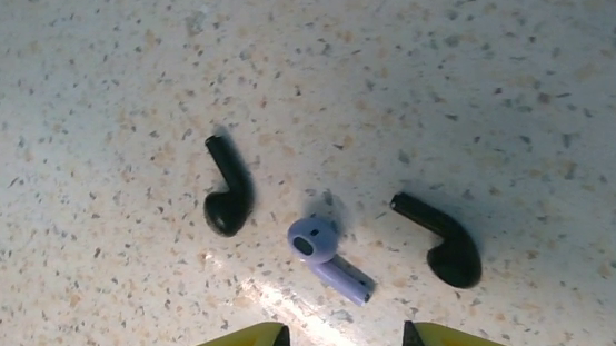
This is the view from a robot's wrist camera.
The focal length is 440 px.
> Check whether the lavender earbud near x=325, y=255 sits less than 0.6 in away from the jaw tips.
1. Yes
2. No
2
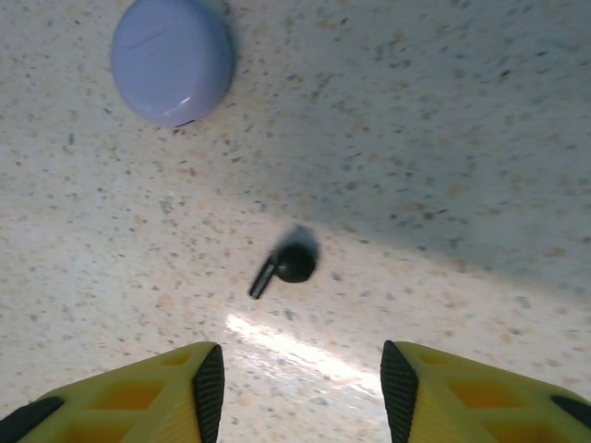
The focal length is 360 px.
> Check whether the closed lavender case near x=173, y=61 sits less than 8 in away from the jaw tips.
1. Yes
2. No
1
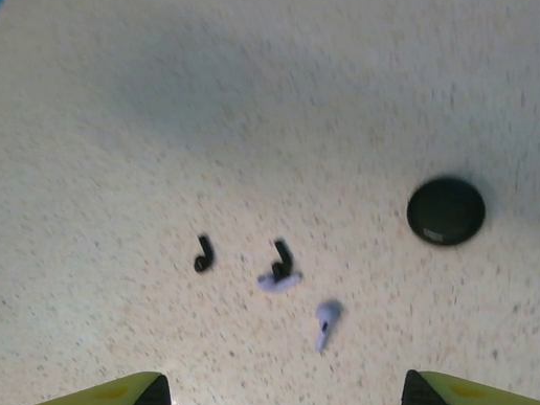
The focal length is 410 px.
> Check whether the round black case near x=446, y=209 sits less than 16 in away from the jaw tips.
1. Yes
2. No
1
